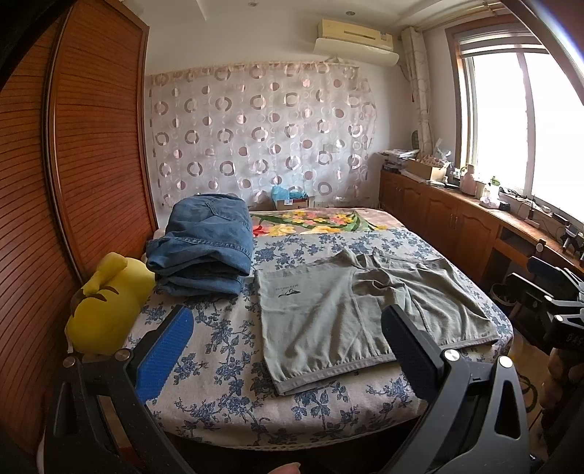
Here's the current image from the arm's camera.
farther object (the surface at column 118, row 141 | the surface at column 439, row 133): the surface at column 439, row 133
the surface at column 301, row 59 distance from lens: 1.57 m
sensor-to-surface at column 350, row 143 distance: 1.95 m
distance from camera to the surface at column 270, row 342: 0.27 m
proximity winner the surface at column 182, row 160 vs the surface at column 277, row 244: the surface at column 277, row 244
